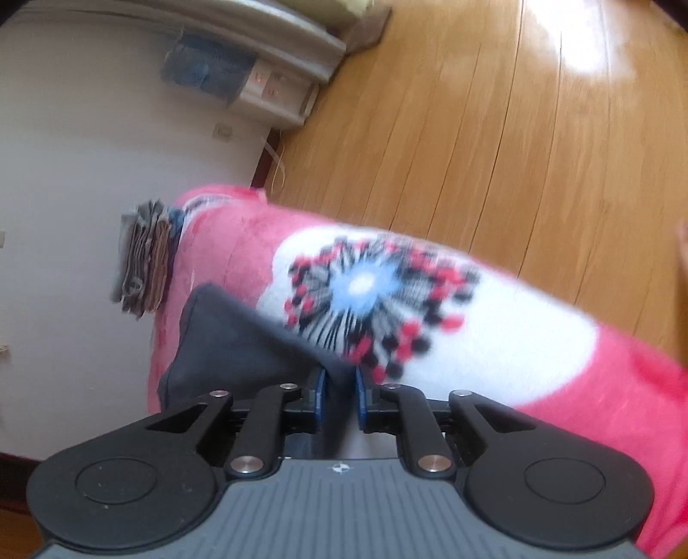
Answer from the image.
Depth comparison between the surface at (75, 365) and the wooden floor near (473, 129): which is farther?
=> The surface at (75, 365)
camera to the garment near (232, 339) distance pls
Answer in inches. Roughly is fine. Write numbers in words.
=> Eight inches
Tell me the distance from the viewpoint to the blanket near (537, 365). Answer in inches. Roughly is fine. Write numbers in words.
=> Four inches
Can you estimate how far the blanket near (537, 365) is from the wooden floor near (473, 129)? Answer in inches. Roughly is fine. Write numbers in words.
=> Twenty-nine inches
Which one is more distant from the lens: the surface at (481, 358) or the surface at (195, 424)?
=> The surface at (481, 358)
